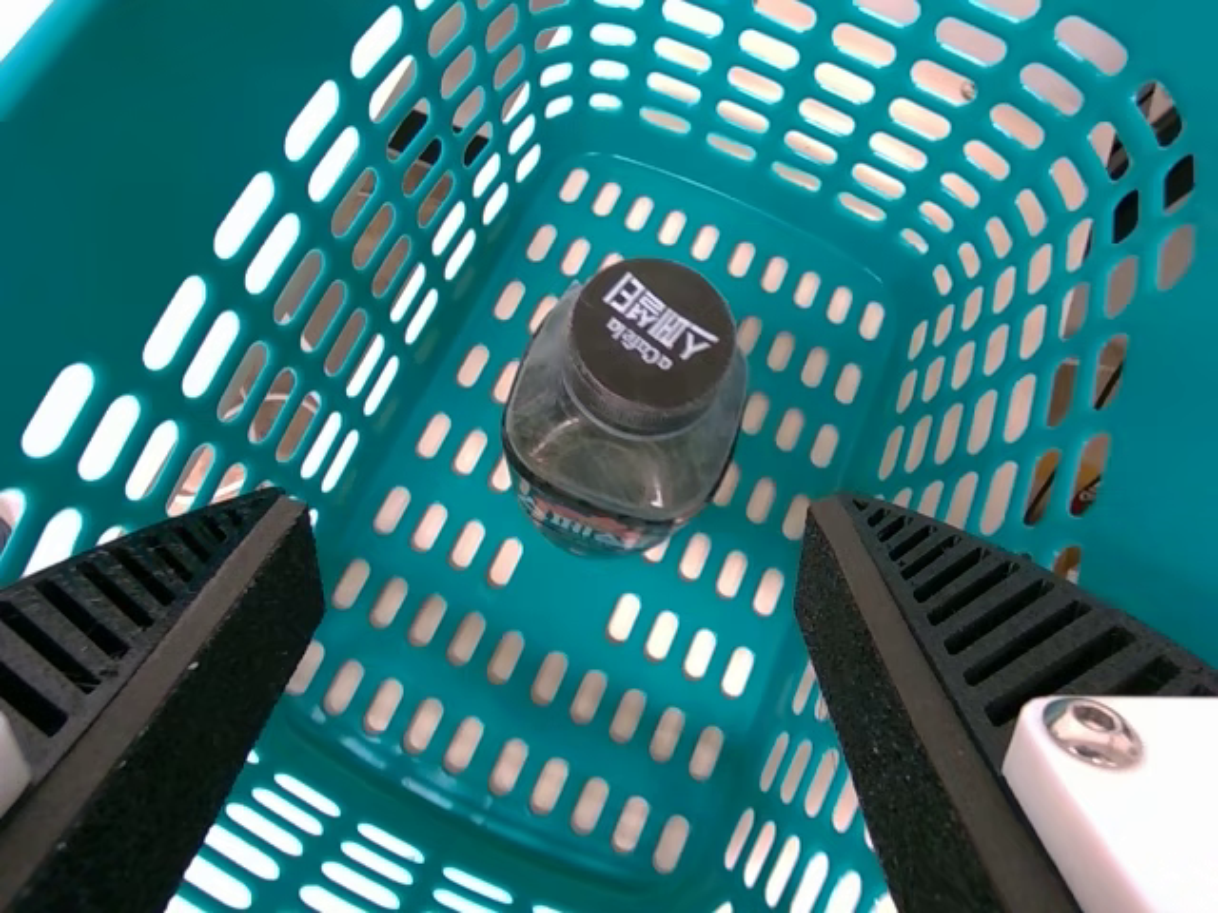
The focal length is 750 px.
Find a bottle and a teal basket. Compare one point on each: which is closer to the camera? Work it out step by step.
Bottle: at (632, 379), depth: about 16.7 cm
Teal basket: at (294, 223), depth: about 21.9 cm
Compare the depths: 16.7 < 21.9
Closer: bottle
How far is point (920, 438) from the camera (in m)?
0.30
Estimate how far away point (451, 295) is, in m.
0.33
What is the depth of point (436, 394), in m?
0.34
